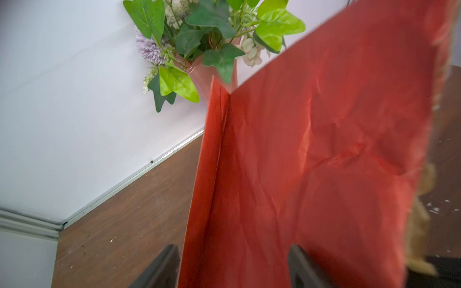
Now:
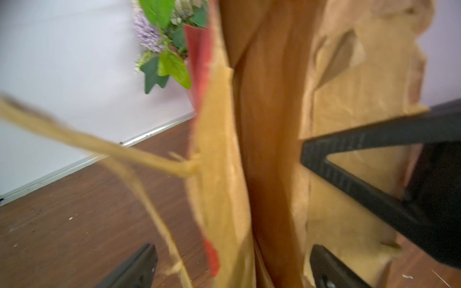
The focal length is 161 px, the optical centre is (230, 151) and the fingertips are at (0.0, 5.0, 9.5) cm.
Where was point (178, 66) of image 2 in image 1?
[182, 79]
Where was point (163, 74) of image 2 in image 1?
[167, 93]
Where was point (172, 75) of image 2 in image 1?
[177, 91]
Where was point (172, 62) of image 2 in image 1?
[175, 75]
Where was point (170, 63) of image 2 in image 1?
[173, 77]
